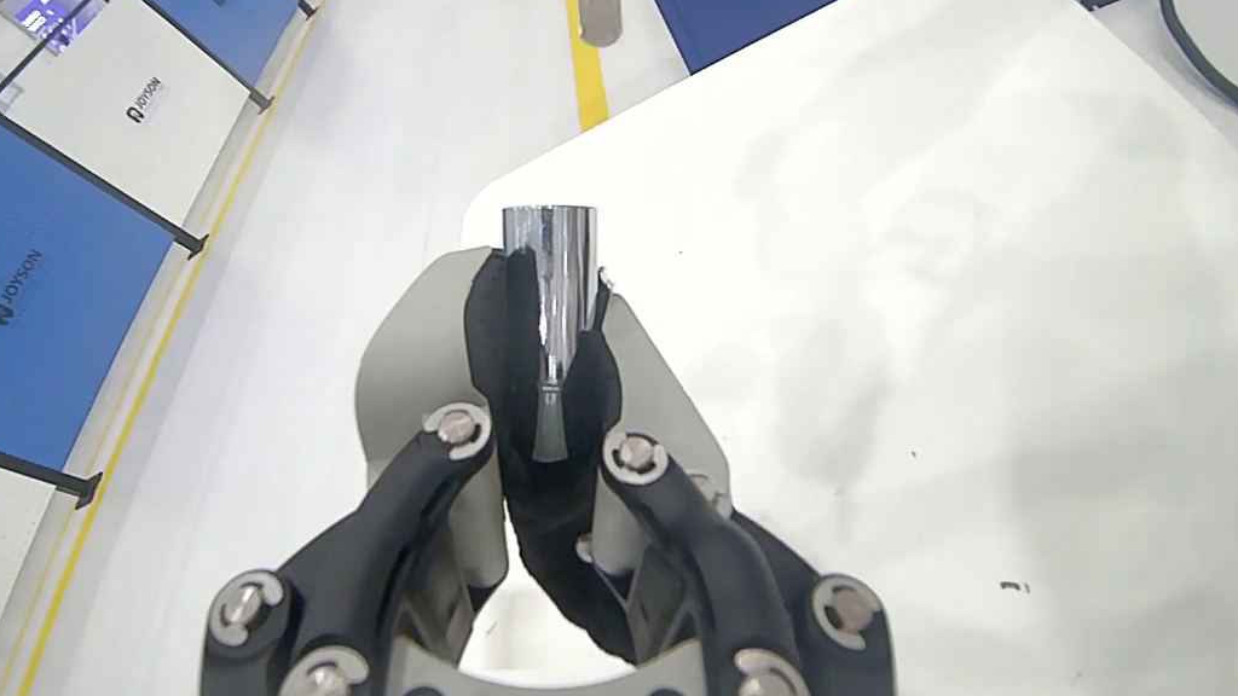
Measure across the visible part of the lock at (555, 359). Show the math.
True span: about 4.9 cm
Opposite edges: (548, 205), (560, 458)
Apparent span = sqrt((560 - 548)^2 + (458 - 205)^2) = 253 px
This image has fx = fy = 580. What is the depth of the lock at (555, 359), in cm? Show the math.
Distance from the camera = focal length * true span / apparent span = 580 * 4.9 / 253 = 11.2 cm
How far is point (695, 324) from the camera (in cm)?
45.5
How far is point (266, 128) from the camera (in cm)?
370.0
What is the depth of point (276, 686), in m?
0.065
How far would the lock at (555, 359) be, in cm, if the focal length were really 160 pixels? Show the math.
Distance from the camera = focal length * true span / apparent span = 160 * 4.9 / 253 = 3.1 cm
